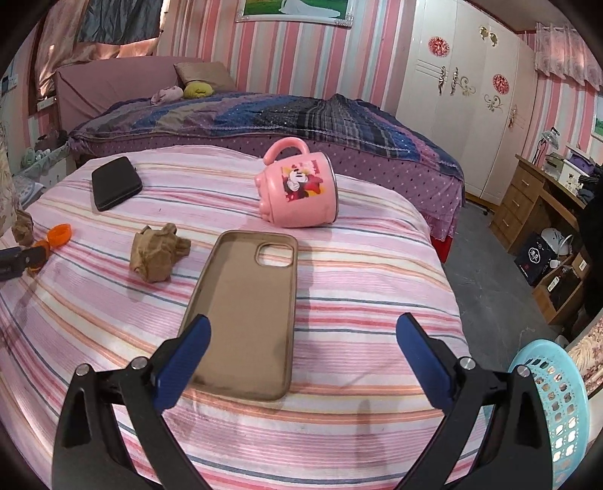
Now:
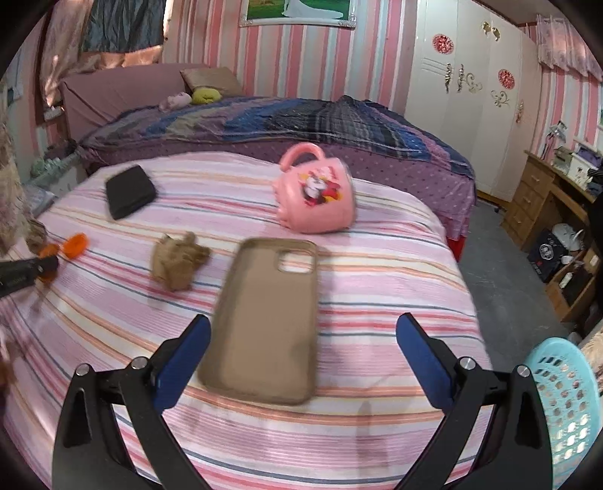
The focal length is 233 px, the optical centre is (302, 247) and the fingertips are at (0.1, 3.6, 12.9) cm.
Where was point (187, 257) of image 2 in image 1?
[166, 248]
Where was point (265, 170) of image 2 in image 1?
[250, 164]
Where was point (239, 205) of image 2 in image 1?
[222, 199]
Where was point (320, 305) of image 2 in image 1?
[299, 299]
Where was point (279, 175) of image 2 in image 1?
[263, 168]
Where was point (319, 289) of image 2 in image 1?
[297, 284]
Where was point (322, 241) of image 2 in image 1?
[302, 235]
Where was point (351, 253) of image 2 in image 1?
[332, 249]
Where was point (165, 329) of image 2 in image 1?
[142, 321]
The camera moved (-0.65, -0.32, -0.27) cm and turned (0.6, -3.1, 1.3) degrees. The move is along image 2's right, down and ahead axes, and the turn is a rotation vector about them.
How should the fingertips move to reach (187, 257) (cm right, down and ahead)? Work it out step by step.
Match in image 1: (166, 248)
Lens distortion: too large to triangulate
Estimated depth ≈ 16.7 cm
Right of the camera ≈ -9.0 cm
Down from the camera ≈ 0.8 cm
From the fingertips = (right, down, depth) - fingertips = (-9.0, 0.8, 16.7) - (0.1, 3.6, 12.9) = (-9.1, -2.8, 3.8) cm
Would closing now pinch that exact spot? no
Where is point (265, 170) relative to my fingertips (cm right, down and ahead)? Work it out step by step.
Match in image 1: (250, 164)
Lens distortion: small
Without the rotation = (250, 164) rotated by (-0.6, 3.1, -1.3) degrees = (261, 169)
Shift in x = 261 - 265 = -4 px, too small to triangulate
Estimated depth ≈ 33.9 cm
Right of the camera ≈ -5.5 cm
Down from the camera ≈ -11.8 cm
From the fingertips = (right, down, depth) - fingertips = (-5.5, -11.8, 33.9) - (0.1, 3.6, 12.9) = (-5.6, -15.4, 21.0) cm
Would closing now pinch that exact spot? no
